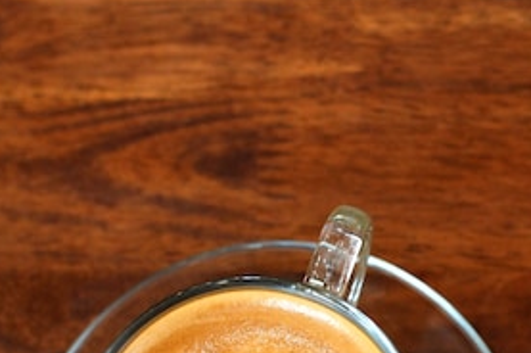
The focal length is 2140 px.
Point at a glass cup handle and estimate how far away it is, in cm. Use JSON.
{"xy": [342, 254], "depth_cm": 55.4}
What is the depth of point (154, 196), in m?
0.58
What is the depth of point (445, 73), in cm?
59.0
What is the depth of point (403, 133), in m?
0.59
